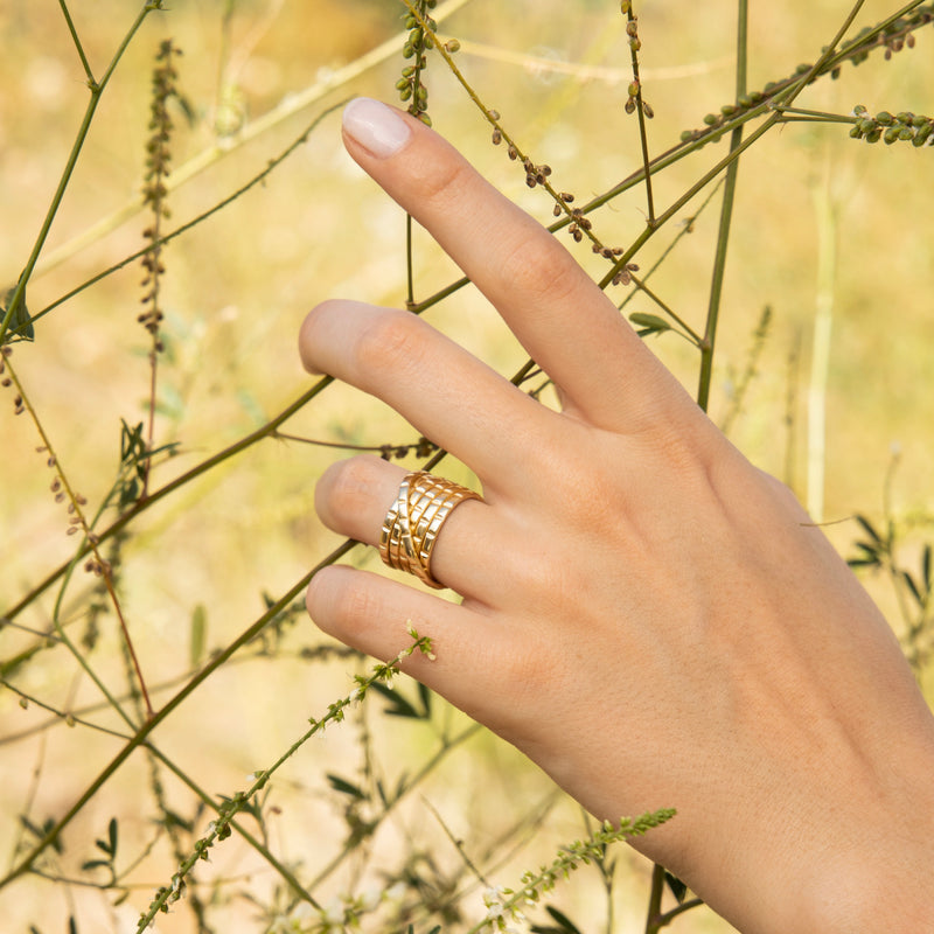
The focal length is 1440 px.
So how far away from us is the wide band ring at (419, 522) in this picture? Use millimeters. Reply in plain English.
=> About 268 mm.
